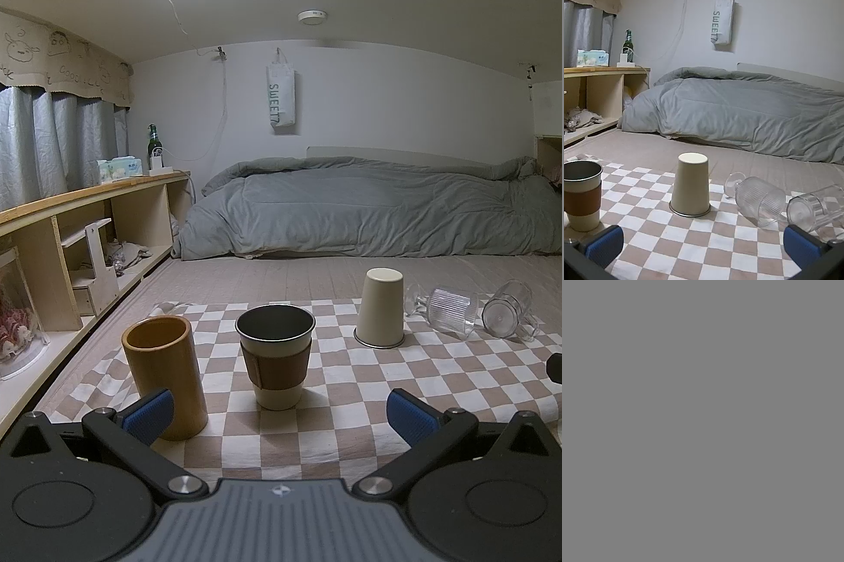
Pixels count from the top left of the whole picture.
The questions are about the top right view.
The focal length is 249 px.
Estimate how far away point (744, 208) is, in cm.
48.0
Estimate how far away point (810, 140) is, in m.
1.11
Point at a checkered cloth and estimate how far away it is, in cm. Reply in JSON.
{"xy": [717, 254], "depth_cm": 36.8}
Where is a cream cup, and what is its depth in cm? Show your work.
Pixel: (692, 184)
Endpoints: (689, 152), (689, 216)
Size in the image = 216 − 152 = 64 px
Actual size ≈ 12.1 cm
Depth = focal length × actual size ÷ size in the image = 249 × 12.1 ÷ 64 = 47.1 cm
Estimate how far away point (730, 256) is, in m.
0.36
